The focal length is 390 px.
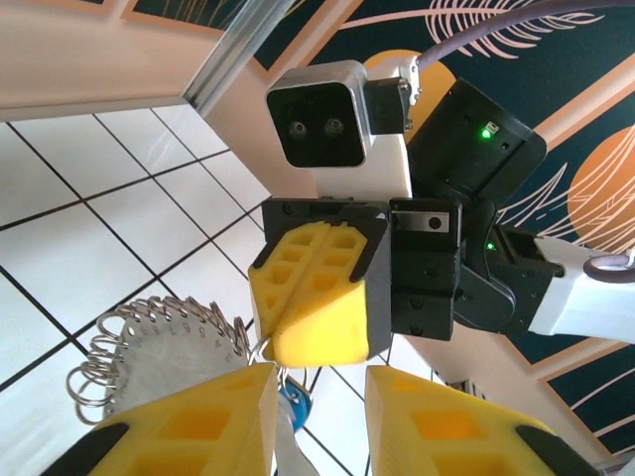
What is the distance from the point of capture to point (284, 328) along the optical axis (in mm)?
134

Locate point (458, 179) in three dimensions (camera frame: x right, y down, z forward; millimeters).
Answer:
(89, -37, 243)

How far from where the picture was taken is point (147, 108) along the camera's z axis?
0.538 m

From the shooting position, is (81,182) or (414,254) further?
(81,182)

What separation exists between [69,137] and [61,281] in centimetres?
17.6

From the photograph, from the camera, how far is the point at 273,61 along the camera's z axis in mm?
643

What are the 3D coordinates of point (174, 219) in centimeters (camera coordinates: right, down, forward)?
(-15.9, -2.3, 44.1)

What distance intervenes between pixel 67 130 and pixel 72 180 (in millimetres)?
72

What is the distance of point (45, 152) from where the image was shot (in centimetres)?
37.0

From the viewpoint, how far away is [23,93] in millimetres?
384

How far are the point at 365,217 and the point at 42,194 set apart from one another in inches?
12.23

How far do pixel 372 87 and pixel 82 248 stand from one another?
0.962ft

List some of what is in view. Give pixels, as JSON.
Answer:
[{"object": "keys", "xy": [296, 407]}]

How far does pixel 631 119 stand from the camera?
1.765ft

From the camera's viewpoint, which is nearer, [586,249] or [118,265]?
[586,249]

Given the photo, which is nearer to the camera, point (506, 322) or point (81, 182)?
point (506, 322)

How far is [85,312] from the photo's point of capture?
0.307m

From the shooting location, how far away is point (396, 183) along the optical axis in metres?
0.196
